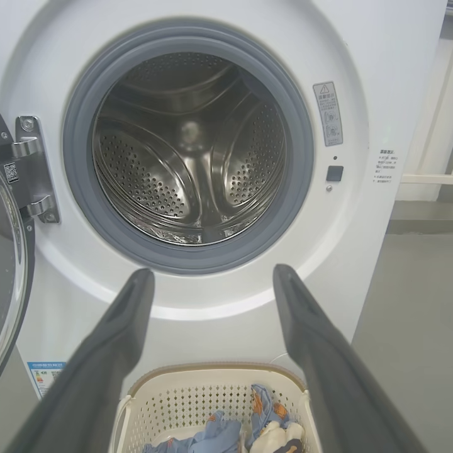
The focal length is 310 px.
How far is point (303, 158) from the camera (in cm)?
42.7
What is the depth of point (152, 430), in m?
0.539
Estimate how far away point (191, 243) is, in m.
0.539
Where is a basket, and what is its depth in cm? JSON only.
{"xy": [170, 403], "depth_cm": 55.0}
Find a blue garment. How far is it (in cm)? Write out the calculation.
Pixel: (268, 413)
Edges: (251, 416), (291, 420)
Apparent size = √((291 - 251)² + (420 - 416)²) = 40 px
True size ≈ 7.2 cm
Distance = focal length × true size / apparent size = 310 × 7.2 / 40 = 55.8 cm
